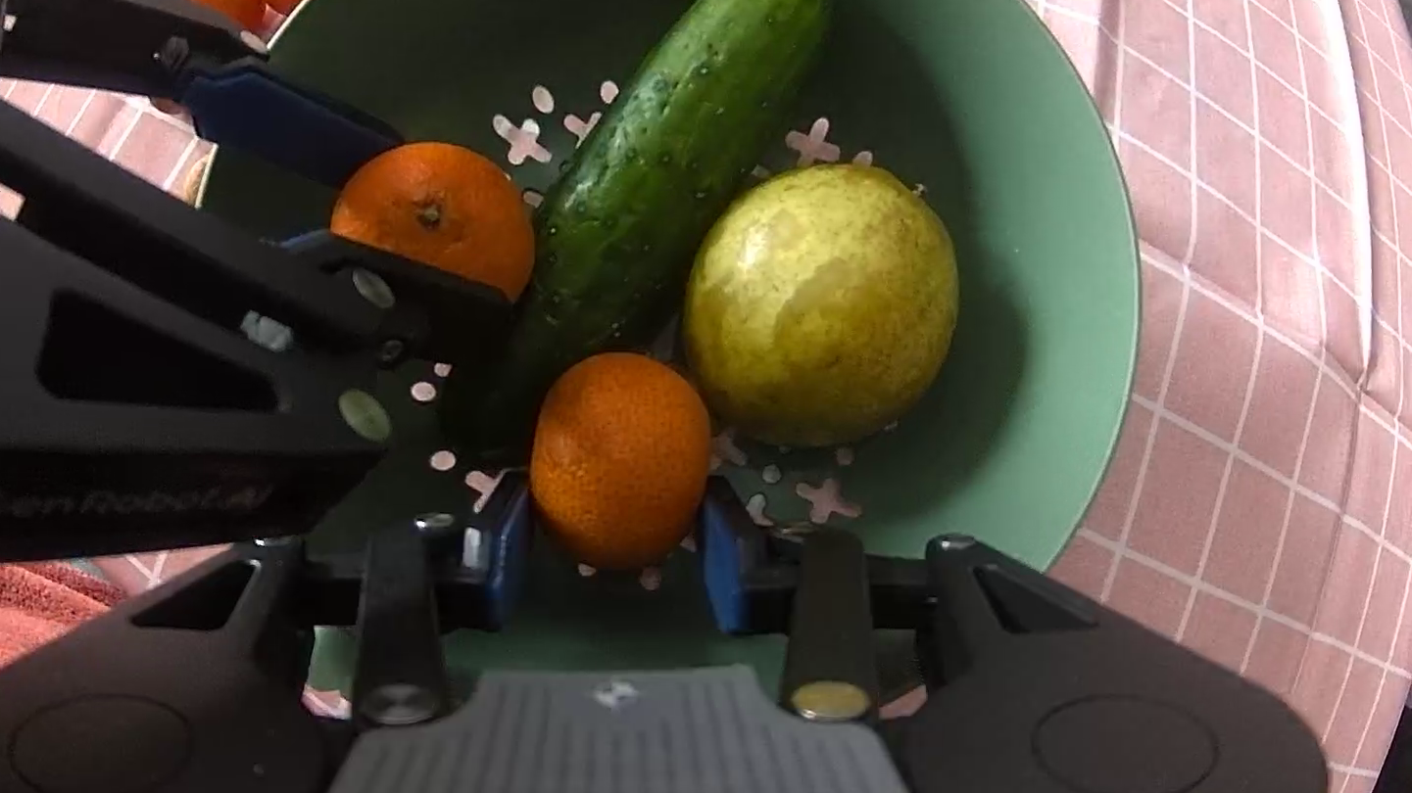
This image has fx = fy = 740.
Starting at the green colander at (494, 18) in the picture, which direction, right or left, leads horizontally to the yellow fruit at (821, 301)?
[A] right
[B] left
A
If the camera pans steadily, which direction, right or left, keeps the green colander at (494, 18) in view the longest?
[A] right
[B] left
B
